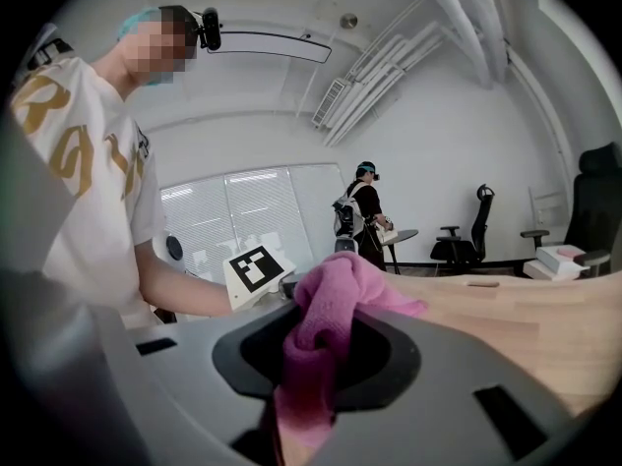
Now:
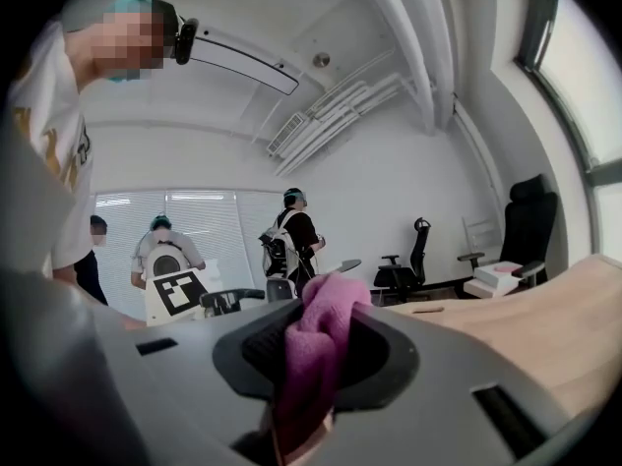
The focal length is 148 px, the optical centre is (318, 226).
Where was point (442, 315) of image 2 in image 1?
[496, 291]
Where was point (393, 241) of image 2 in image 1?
[453, 210]
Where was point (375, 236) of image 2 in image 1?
[434, 204]
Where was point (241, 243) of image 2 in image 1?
[298, 216]
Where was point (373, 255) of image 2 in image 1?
[432, 224]
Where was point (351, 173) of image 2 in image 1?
[405, 136]
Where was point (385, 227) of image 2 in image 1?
[445, 195]
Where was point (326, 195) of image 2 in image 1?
[379, 161]
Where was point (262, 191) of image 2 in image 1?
[313, 164]
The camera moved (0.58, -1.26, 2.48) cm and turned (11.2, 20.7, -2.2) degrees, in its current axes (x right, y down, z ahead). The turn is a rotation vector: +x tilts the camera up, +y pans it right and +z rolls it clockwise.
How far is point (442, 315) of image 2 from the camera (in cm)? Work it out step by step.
Match in image 1: (496, 291)
Lens distortion: too large to triangulate
Depth by eye ≈ 33.5 cm
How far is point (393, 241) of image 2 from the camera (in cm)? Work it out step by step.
Match in image 1: (453, 210)
Lens distortion: too large to triangulate
Depth by eye ≈ 197.0 cm
